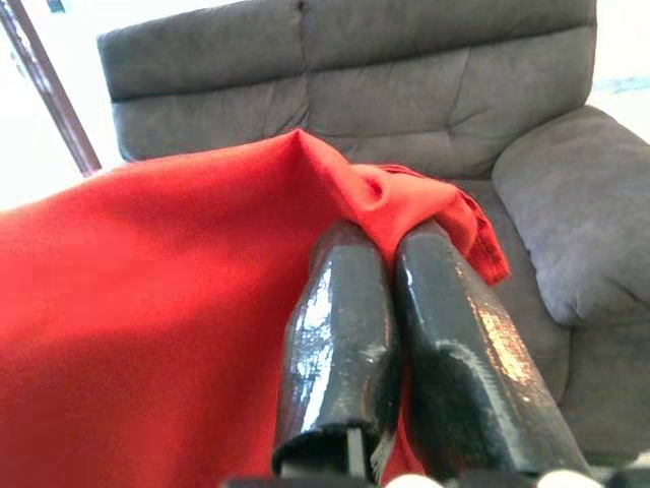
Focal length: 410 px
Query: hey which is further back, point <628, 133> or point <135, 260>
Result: Point <628, 133>.
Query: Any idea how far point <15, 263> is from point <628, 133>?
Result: 983 mm.
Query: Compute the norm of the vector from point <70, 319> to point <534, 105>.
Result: 1016 mm.
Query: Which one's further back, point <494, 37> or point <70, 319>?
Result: Point <494, 37>.
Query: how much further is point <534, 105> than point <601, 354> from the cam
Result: 325 mm.
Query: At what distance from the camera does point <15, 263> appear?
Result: 99 mm.
